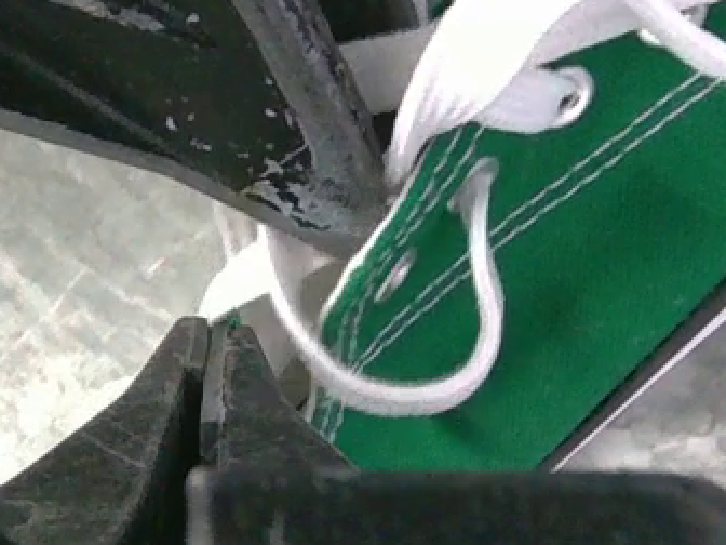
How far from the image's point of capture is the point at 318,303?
144mm

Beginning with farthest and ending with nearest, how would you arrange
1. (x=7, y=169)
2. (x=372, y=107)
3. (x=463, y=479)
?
1. (x=7, y=169)
2. (x=372, y=107)
3. (x=463, y=479)

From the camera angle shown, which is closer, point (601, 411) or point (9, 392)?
point (601, 411)

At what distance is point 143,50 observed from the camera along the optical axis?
0.364 ft

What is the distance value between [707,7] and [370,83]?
0.152 feet

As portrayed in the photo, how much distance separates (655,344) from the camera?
0.152 meters

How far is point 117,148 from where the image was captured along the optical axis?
12.1cm

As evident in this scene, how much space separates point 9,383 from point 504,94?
19.9cm

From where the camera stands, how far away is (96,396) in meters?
0.253

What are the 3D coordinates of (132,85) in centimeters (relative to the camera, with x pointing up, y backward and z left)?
(2.4, -11.6, 2.9)

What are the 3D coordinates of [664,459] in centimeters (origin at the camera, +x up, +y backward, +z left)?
(-3.4, -18.3, -5.5)

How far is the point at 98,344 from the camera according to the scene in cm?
24.9

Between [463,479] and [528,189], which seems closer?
[463,479]

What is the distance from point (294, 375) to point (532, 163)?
48 millimetres

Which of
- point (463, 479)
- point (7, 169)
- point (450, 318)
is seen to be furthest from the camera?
point (7, 169)

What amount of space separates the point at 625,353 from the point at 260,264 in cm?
5.9

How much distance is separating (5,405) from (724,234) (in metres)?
0.210

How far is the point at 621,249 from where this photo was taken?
0.475ft

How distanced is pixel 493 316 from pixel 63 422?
163 mm

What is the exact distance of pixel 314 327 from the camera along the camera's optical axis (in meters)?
0.142

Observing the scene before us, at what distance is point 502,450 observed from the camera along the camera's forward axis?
0.535 ft

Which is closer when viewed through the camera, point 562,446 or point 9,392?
point 562,446

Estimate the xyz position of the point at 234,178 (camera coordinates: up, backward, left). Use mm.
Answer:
(12, -123, 17)
